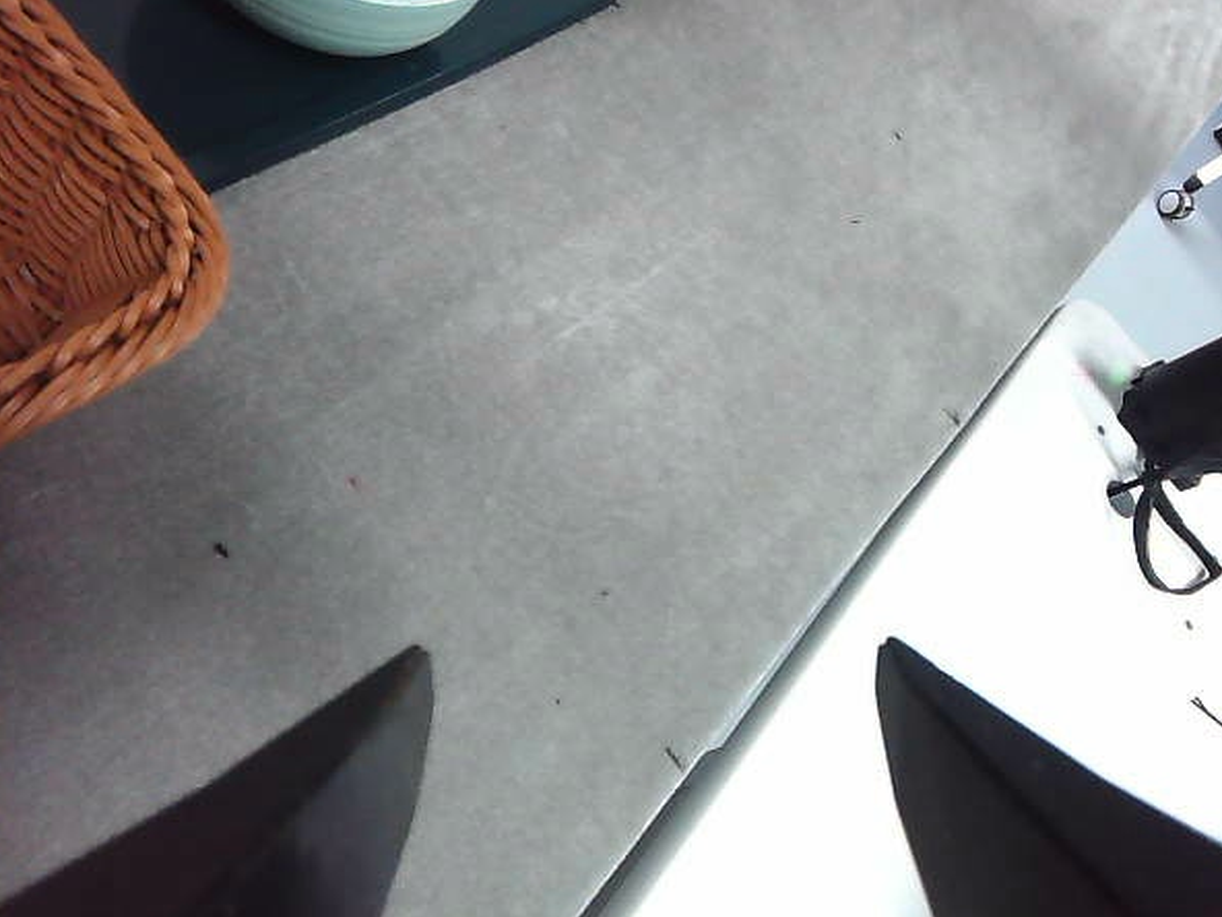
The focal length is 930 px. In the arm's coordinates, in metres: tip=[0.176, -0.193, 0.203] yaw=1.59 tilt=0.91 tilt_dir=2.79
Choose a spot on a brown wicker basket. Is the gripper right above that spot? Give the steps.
Brown wicker basket: at (102, 240)
Where the gripper would land: (397, 808)
Gap right in the picture ≈ -0.103 m
Gap up in the picture ≈ 0.133 m
Picture right, in the arm's axes = (cos(yaw), sin(yaw)) = (cos(1.59), sin(1.59)) = (-0.019, 1.000)
Picture up, in the arm's axes = (-sin(yaw), cos(yaw)) = (-1.000, -0.019)
Move = gap right * picture right + gap up * picture up = -0.103 * (-0.019, 1.000) + 0.133 * (-1.000, -0.019) = (-0.131, -0.106) m
New position = tip + move = (0.176, -0.193) + (-0.131, -0.106) = (0.045, -0.299) m
Length of the move = sqrt((-0.131)^2 + (-0.106)^2) = 0.169 m
Lined up (within 0.02 m)? 0.169 >= 0.02, so no
